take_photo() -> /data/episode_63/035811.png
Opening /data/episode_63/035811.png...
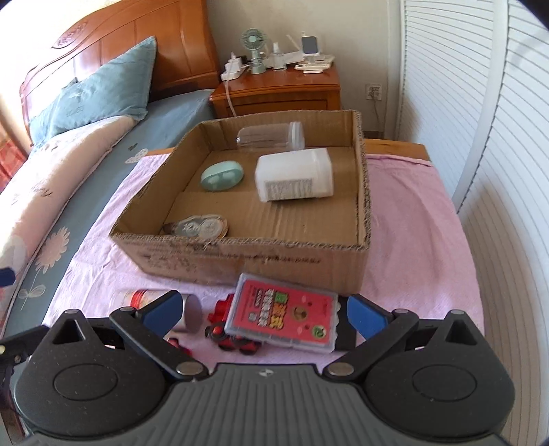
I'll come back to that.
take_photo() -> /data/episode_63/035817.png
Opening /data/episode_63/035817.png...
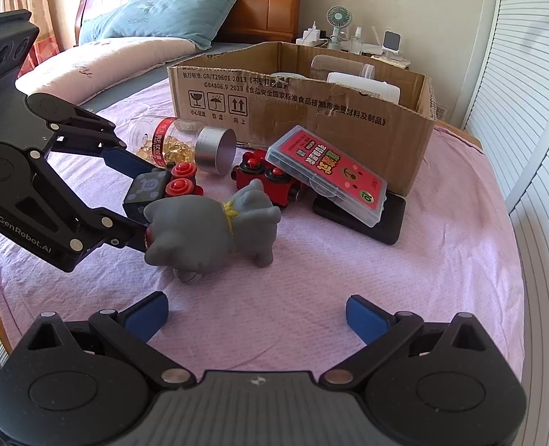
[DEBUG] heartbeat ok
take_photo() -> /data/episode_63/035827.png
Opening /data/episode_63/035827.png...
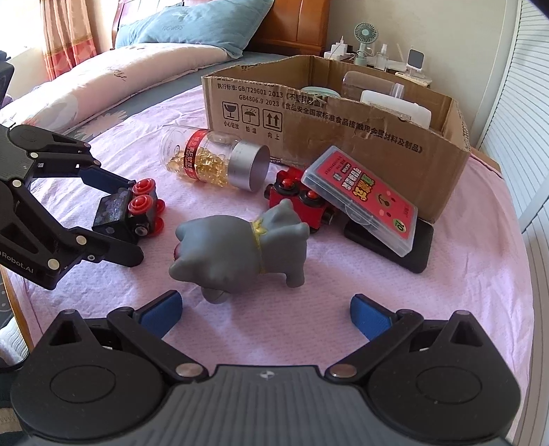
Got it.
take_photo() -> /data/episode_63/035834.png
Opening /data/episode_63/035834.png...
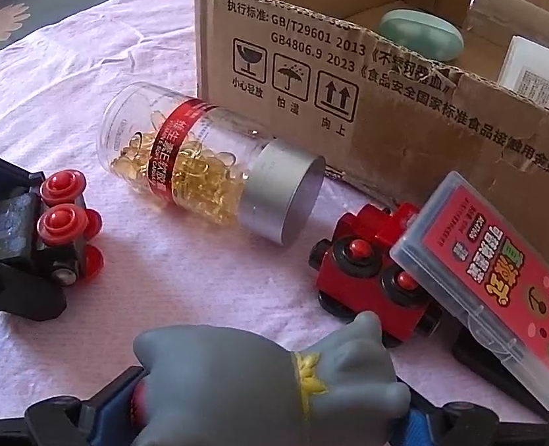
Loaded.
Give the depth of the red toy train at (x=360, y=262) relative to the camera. 6.7 in
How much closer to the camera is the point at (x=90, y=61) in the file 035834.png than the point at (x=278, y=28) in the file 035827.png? 25.9 in
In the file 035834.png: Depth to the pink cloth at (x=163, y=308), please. 7.2 in
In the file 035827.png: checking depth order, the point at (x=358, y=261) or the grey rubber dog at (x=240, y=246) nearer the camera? the grey rubber dog at (x=240, y=246)
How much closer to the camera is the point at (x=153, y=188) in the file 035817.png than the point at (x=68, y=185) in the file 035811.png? 17.5 in
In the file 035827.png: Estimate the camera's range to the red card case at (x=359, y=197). 6.6 in
